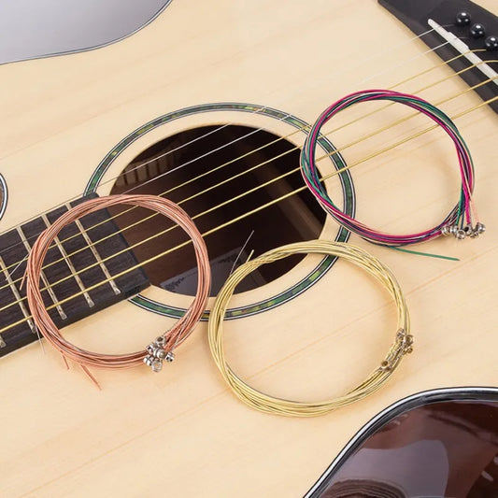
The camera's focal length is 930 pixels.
Between the copper colored string coil near column 163, row 340 and point column 478, row 131, which is further from where the shot was taken?
point column 478, row 131

how far between the rainbow colored guitar string near column 464, row 161 and the fret wire near column 42, row 276
I need it in mm.
approx. 210 millimeters

Please tell me the depth of the fret wire near column 42, row 276 as seen from the camera. I need it in mm.
approx. 439 millimeters

Along the viewing direction, how far away is the rainbow colored guitar string near column 464, row 161, in mm?
approx. 450 millimeters

Estimate the real-world distance between the coiled guitar string bundle near column 325, row 405 and the copper colored string coil near column 163, row 340. I need it in mm.
approx. 76 millimeters

how far point column 478, row 131 from point column 71, row 428
I need it in mm.
approx. 253 millimeters

What's the spatial distance between point column 134, row 394 and point column 105, row 382, in mm?
approx. 15 millimeters

The coiled guitar string bundle near column 325, row 405 — depth, in mm?
approx. 400 millimeters

